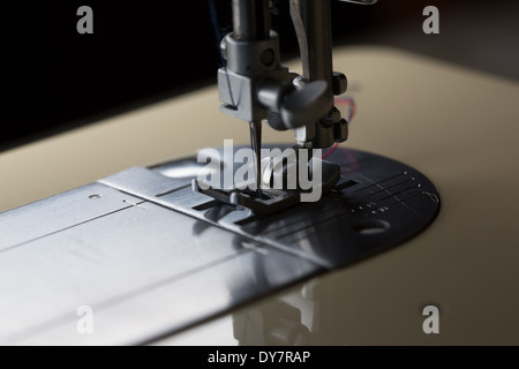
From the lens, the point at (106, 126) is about 64 centimetres away.
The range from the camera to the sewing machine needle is 51 centimetres.
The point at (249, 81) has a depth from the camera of 49 centimetres.
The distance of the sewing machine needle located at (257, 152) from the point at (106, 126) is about 14 centimetres.
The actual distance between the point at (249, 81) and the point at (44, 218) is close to 9 centimetres.
